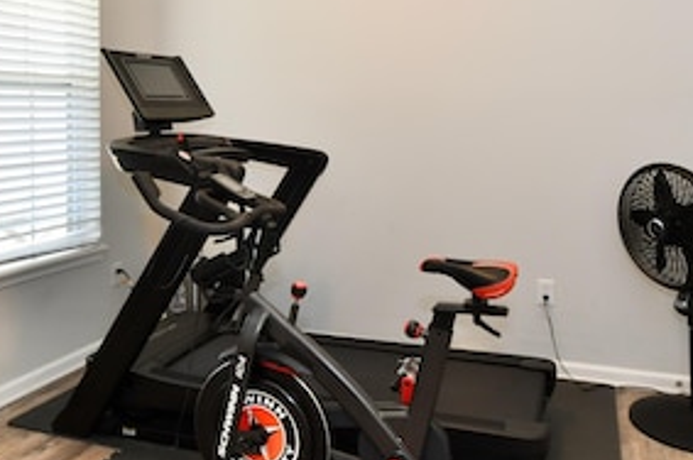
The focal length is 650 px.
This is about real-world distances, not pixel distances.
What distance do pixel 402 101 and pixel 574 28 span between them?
0.96 m

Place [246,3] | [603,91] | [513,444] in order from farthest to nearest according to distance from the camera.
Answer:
[246,3] > [603,91] > [513,444]

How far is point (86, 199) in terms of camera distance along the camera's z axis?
3585 millimetres

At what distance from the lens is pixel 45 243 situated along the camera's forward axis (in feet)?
11.0

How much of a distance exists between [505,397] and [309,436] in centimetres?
103

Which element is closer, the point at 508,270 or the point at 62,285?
the point at 508,270

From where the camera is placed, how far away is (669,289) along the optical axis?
3034mm

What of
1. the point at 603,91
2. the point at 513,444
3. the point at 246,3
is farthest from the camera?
the point at 246,3

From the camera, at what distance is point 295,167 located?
2.38 metres

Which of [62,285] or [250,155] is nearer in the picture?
[250,155]

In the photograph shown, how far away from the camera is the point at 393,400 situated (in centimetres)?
272

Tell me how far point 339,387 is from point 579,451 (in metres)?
1.26

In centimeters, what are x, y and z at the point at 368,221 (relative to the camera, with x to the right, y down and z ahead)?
(12, -7, 365)

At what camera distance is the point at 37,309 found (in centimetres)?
335

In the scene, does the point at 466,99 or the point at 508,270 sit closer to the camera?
the point at 508,270

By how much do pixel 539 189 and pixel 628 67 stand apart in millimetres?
734

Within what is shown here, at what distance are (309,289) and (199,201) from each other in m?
1.75

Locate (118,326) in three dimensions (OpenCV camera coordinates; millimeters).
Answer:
(-922, 367, 2747)

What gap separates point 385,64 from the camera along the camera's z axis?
11.5ft

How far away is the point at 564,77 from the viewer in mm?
3166

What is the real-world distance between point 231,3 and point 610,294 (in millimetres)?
2653

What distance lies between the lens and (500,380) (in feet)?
9.44

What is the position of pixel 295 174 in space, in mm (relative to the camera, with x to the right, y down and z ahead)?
(-189, -218, 2401)
